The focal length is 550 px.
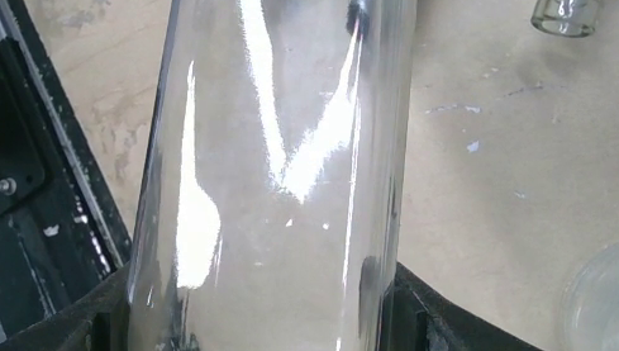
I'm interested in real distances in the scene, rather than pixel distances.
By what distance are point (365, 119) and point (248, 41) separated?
2.9 cm

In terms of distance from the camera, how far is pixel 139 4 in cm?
40.5

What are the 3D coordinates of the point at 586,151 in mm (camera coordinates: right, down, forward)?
(149, -12, 309)

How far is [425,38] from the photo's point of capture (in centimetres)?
34.1

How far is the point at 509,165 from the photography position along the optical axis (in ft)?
1.05

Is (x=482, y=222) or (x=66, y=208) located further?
(x=66, y=208)

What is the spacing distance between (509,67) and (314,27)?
0.24 m

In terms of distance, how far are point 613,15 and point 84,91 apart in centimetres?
35.1

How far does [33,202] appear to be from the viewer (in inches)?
16.13

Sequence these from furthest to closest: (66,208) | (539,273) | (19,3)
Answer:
(19,3) → (66,208) → (539,273)

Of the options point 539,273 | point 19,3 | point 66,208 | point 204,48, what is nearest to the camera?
point 204,48

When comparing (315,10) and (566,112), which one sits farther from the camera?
(566,112)

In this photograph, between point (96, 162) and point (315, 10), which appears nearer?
point (315, 10)

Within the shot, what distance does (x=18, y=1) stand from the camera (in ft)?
1.45

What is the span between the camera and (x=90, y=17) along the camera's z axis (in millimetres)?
418

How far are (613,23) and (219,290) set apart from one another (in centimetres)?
29.2

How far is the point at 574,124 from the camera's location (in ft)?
1.02

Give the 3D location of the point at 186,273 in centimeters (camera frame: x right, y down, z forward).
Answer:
(-2.5, 2.0, 10.8)

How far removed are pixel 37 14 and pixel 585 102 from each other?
0.40 metres

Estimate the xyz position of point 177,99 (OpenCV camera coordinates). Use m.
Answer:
(-0.028, -0.016, 0.117)

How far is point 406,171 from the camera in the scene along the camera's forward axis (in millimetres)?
336

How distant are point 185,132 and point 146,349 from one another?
0.04 m

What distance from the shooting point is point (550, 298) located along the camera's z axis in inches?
12.08
